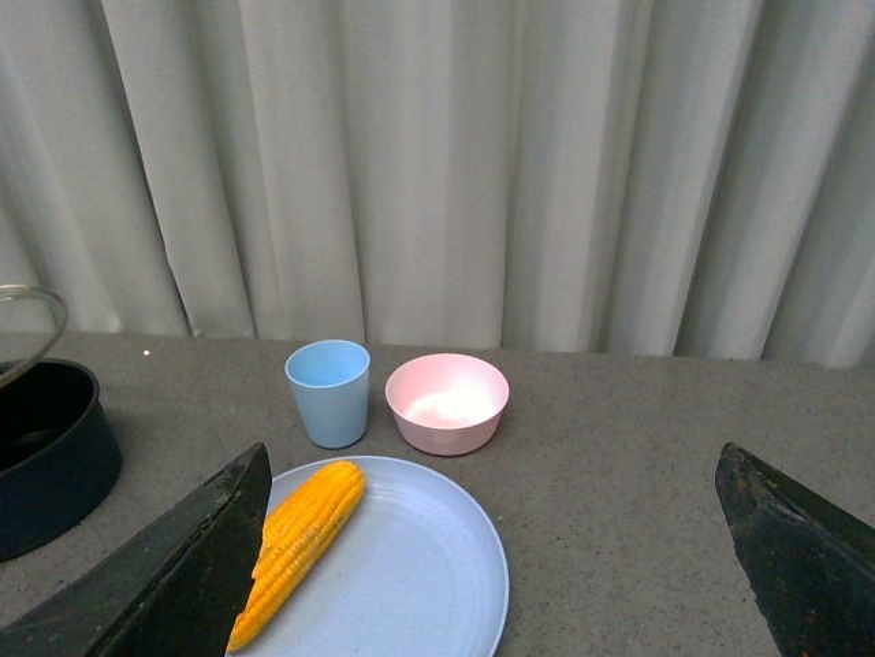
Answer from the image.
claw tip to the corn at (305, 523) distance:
32.8 cm.
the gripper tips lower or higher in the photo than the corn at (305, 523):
Higher.
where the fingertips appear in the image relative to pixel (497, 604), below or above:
Above.
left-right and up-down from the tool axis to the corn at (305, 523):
Left 10.4 cm / down 24.3 cm.
